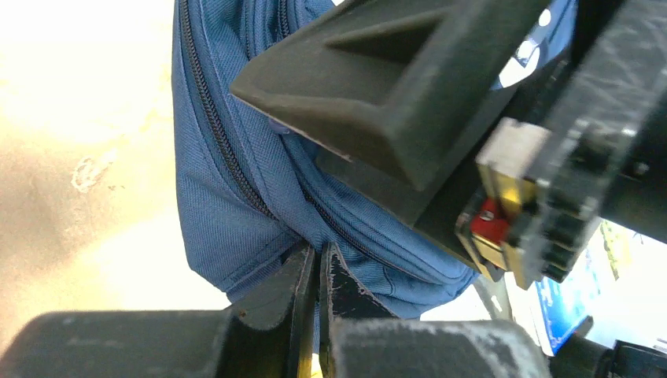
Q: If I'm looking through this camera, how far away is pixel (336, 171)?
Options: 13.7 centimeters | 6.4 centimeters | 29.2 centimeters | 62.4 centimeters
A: 13.7 centimeters
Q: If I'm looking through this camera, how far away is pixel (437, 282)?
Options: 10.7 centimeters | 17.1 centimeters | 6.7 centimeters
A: 17.1 centimeters
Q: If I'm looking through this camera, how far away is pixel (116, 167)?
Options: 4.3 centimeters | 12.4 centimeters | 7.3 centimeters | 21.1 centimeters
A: 21.1 centimeters
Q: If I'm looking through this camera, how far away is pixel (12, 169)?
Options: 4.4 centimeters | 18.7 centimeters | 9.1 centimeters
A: 18.7 centimeters
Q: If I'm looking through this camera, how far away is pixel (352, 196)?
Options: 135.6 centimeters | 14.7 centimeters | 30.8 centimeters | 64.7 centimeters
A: 14.7 centimeters
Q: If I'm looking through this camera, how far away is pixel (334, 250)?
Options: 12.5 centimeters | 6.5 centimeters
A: 12.5 centimeters
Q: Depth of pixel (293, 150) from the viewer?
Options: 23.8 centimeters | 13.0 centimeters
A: 13.0 centimeters
